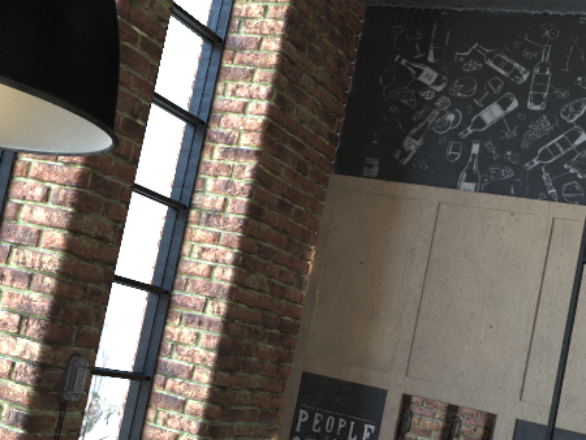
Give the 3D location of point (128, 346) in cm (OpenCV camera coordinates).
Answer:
(-62, 48, 431)

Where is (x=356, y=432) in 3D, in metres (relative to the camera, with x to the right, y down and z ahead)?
(0.26, 0.90, 4.96)

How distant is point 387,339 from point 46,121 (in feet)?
12.5

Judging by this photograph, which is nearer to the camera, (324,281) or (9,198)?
(9,198)

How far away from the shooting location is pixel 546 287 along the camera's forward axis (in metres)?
4.82

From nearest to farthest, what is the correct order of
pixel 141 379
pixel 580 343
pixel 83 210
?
pixel 83 210
pixel 141 379
pixel 580 343

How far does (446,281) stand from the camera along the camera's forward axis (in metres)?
4.95

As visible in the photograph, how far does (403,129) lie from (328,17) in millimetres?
609

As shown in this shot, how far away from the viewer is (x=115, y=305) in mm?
4176

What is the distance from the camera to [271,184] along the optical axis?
4606 mm

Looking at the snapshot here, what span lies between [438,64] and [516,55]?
321 mm

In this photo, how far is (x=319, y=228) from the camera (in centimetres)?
517

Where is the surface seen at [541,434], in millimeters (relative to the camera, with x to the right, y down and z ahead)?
(949, 834, 4725)

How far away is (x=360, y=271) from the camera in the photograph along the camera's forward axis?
16.7ft

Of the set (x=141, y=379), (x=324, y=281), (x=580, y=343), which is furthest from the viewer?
(x=324, y=281)

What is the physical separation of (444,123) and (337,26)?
62 cm

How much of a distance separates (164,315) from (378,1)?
180 cm

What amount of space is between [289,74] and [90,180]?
1462 millimetres

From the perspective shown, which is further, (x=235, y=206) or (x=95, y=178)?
(x=235, y=206)

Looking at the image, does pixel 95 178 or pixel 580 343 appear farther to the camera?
pixel 580 343

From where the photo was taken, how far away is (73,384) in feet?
10.9

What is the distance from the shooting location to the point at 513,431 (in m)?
4.75

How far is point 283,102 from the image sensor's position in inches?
181
